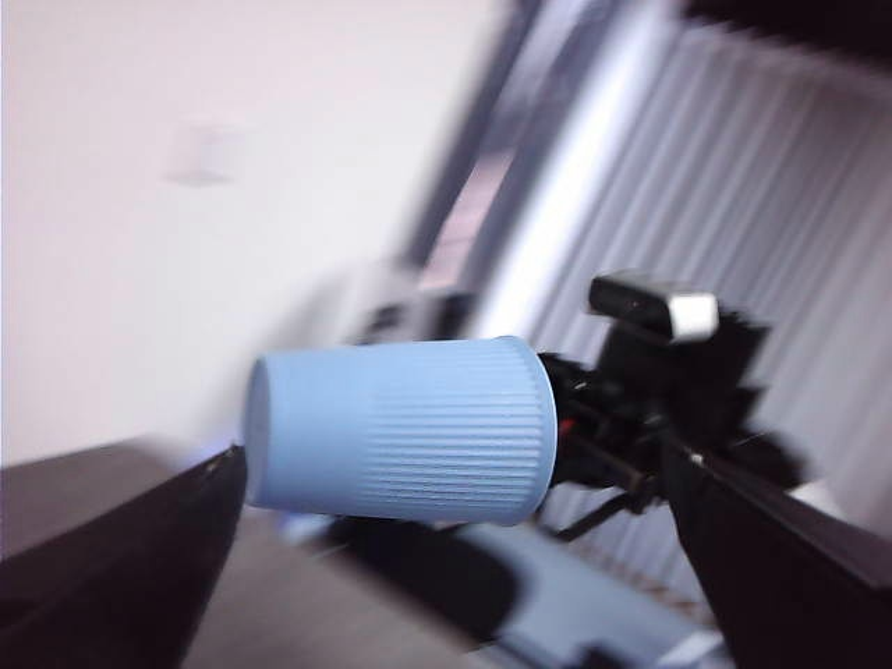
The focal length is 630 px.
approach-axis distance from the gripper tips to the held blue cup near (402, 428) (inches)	3.8
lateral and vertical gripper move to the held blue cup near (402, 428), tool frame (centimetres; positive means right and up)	[-2.1, -4.5]
